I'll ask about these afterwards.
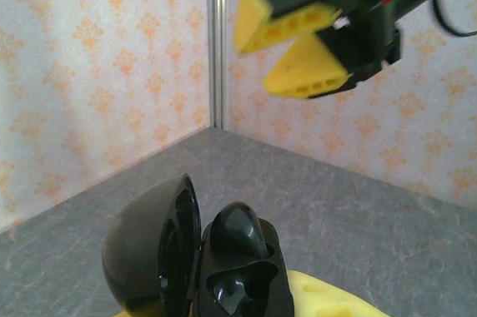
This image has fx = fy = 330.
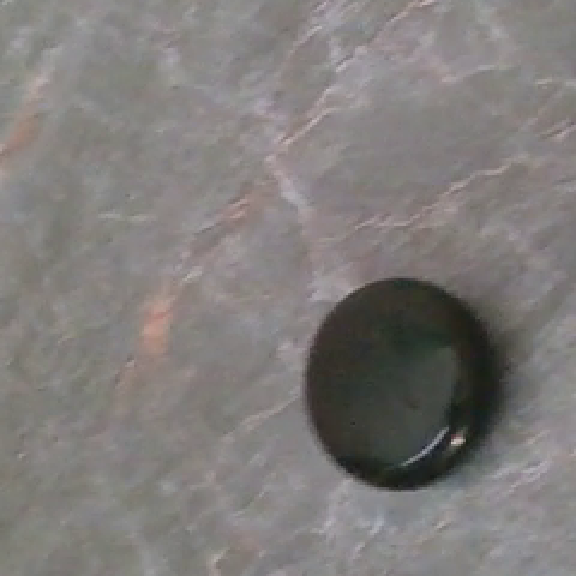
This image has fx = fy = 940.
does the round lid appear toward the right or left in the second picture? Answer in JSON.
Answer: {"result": "right"}
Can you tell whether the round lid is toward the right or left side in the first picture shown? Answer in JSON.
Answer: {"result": "left"}
